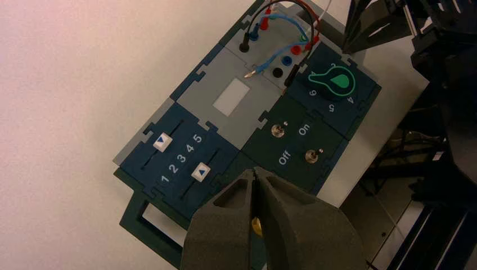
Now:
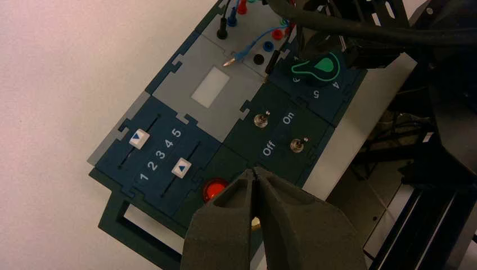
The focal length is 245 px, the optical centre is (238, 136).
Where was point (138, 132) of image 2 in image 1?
[162, 136]
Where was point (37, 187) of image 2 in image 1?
[60, 184]
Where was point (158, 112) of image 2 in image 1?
[182, 118]
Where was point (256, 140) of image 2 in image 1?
[272, 149]
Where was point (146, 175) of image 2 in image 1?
[167, 177]
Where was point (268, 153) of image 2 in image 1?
[284, 162]
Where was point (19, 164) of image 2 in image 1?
[45, 161]
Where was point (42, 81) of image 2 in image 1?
[71, 84]
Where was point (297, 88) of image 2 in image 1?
[313, 101]
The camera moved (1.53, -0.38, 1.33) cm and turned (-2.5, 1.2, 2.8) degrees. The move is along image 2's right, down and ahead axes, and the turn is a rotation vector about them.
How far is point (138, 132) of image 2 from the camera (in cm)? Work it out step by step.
Match in image 1: (162, 136)
Lens distortion: small
With the camera's turn undone = (162, 136) rotated by (2.5, -1.2, -2.8) degrees = (156, 129)
Parallax in x = 156 − 138 = 18 px
Pixels from centre = 156 − 238 = -82 px
Depth = (focal length × move right − pixels from centre × move ahead) / parallax = (245 × 1.53 − (-82) × 1.33) / 18 = (374.85 − (-109.06)) / 18 = 483.91 / 18 = 26.9 cm
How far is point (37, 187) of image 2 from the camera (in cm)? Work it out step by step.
Match in image 1: (60, 184)
Lens distortion: small
With the camera's turn undone = (60, 184) rotated by (2.5, -1.2, -2.8) degrees = (56, 182)
Parallax in x = 56 − 37 = 19 px
Pixels from centre = 56 − 238 = -182 px
Depth = (focal length × move right − pixels from centre × move ahead) / parallax = (245 × 1.53 − (-182) × 1.33) / 19 = (374.85 − (-242.06)) / 19 = 616.91 / 19 = 32.5 cm
